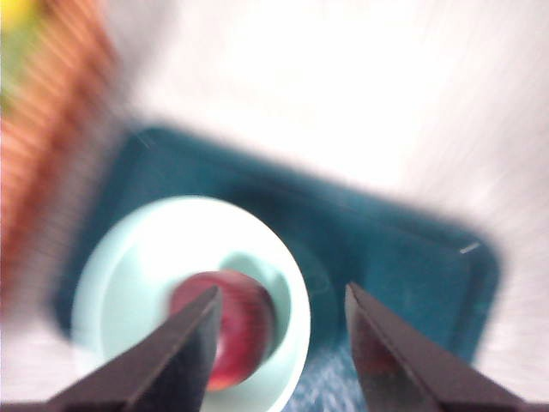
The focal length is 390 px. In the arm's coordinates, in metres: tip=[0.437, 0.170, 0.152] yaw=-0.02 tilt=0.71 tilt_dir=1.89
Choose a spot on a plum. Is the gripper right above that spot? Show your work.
Plum: pixel (236, 322)
Where the gripper would land: (335, 308)
Error right in the picture ≈ -0.043 m
Error up in the picture ≈ -0.008 m
Picture right, in the arm's axes = (cos(yaw), sin(yaw)) = (cos(-0.02), sin(-0.02)) = (1.000, -0.020)
Picture up, in the arm's axes = (-sin(yaw), cos(yaw)) = (0.020, 1.000)
Move = error right · picture right + error up · picture up = -0.043 · (1.000, -0.020) + (-0.008) · (0.020, 1.000) = (-0.043, -0.007) m
Target = tip + move = (0.437, 0.170) + (-0.043, -0.007) = (0.394, 0.163) m
Distance to move = √((-0.043)² + (-0.007)²) = 0.044 m
Lined up (within 0.02 m)? 0.044 ≥ 0.02, so no
